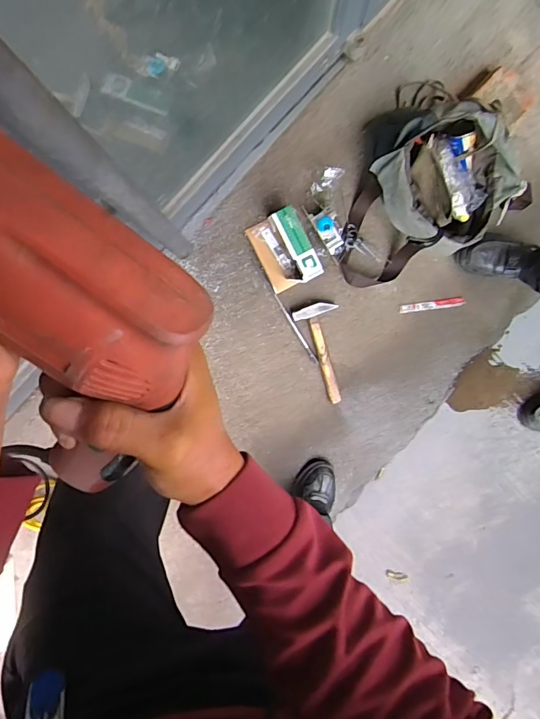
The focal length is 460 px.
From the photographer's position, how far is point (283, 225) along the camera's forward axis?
0.959 meters

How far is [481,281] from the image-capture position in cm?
102.9

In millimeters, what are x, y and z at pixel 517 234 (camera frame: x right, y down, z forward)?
(550, -277, 1011)

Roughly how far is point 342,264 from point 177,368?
85.6 cm

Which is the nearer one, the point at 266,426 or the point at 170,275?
the point at 170,275

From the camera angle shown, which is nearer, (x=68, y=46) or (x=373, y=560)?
(x=68, y=46)

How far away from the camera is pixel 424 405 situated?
1.147m

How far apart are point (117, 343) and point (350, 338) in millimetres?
938

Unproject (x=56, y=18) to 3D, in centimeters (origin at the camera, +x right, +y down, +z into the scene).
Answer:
(-43.8, -70.3, 94.0)

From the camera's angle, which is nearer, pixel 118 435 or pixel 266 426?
pixel 118 435

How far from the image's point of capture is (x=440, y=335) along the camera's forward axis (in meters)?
1.092

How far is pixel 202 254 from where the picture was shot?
39.79 inches

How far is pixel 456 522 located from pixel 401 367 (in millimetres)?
406

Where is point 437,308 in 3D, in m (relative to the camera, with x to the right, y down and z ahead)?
(0.393, -0.120, 1.071)

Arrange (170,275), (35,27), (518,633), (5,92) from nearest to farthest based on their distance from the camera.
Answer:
(170,275) < (5,92) < (35,27) < (518,633)

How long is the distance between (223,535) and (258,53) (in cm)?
71.0

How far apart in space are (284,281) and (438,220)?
34.4 centimetres

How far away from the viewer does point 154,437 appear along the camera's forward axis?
0.728 ft

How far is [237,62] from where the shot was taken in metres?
0.714

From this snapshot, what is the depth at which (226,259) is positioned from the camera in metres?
1.019

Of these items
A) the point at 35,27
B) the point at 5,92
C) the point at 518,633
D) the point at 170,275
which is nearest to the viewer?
the point at 170,275

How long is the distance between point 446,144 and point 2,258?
852mm

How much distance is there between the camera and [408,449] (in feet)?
3.869
